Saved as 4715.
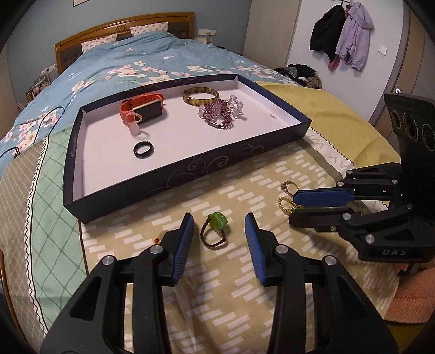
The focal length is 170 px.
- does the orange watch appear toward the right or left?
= left
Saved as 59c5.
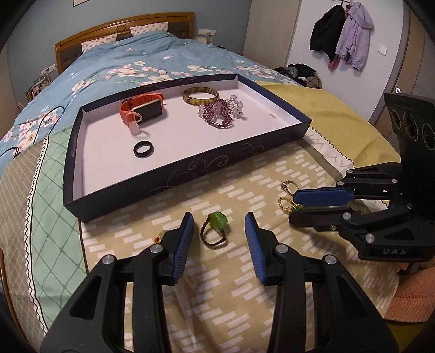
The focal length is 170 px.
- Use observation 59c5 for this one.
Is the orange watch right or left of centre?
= left
